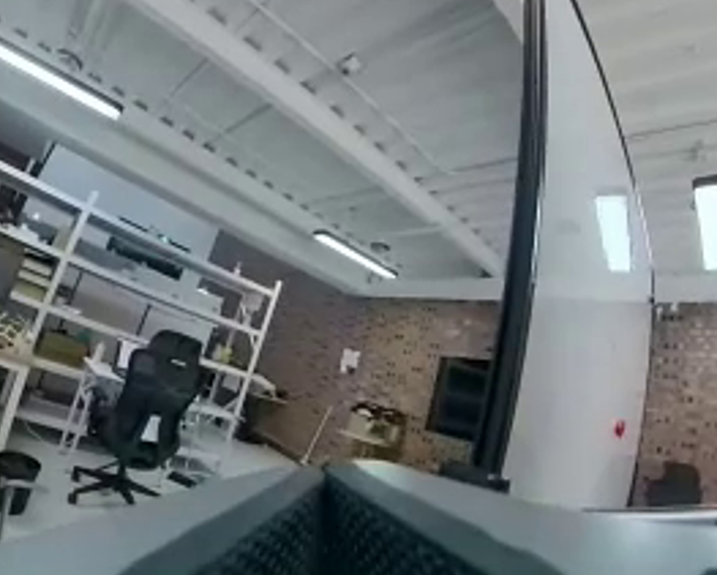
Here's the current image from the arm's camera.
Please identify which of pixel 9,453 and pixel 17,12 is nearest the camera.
Pixel 9,453.
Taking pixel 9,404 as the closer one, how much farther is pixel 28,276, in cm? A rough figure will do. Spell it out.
One hundred two centimetres.
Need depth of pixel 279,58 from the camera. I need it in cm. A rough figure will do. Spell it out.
Two hundred seventy-seven centimetres.
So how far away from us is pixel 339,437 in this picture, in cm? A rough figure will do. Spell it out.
Six hundred thirty-three centimetres.
